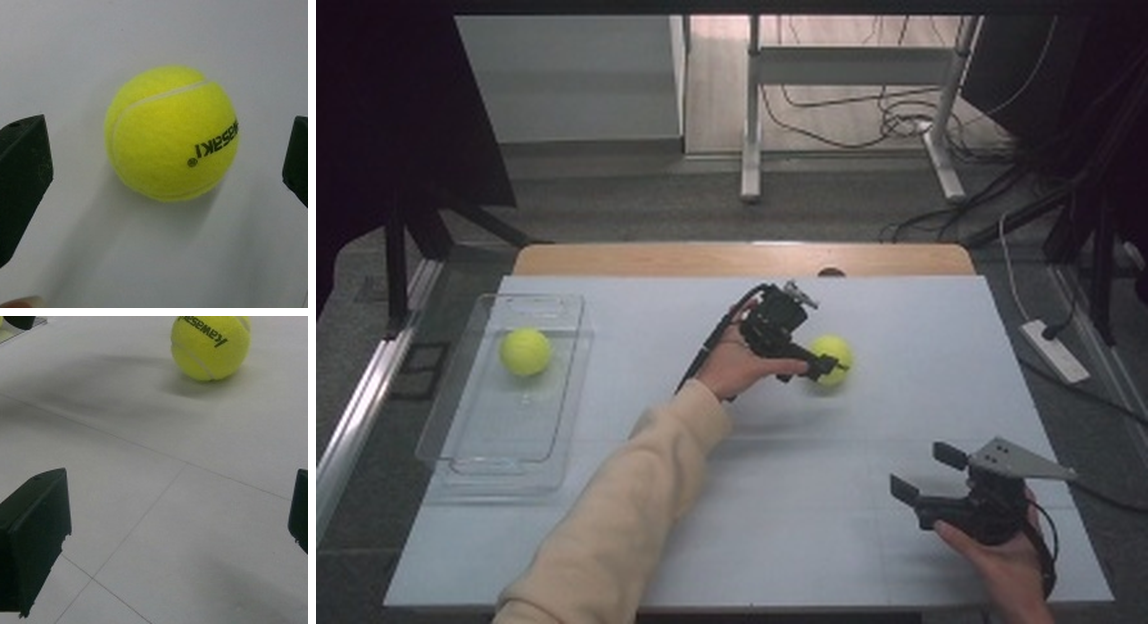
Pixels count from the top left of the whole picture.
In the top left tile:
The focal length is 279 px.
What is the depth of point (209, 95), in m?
0.119
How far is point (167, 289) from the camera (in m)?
0.143
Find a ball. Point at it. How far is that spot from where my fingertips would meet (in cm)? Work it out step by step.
Where the fingertips would meet: at (162, 141), depth: about 10.8 cm
Ball: at (171, 134), depth: about 11.1 cm
Forward = object depth - fingertip depth = 11.1 - 10.8 = 0.3 cm
Right of the fingertips: about 0.4 cm
Down from the fingertips: about -0.3 cm
Straight-line distance = sqrt(forward^2 + right^2 + down^2) = sqrt(0.3^2 + 0.4^2 + (-0.3)^2) = 0.6 cm
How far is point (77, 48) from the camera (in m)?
0.196
